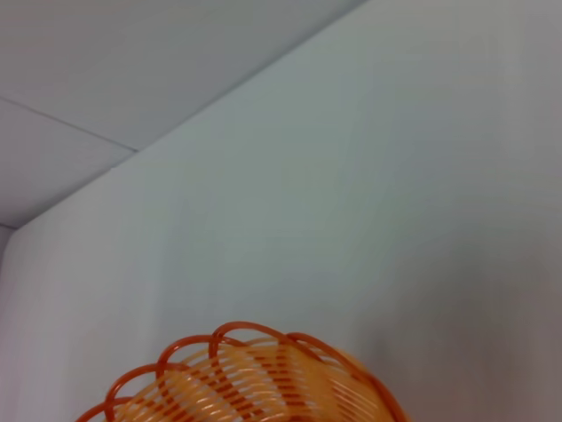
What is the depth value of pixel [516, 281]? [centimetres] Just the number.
24.3
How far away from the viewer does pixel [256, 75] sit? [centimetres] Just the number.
45.4
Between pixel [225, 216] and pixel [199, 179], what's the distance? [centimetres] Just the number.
6.2
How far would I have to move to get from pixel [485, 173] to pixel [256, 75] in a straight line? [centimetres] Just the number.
24.1
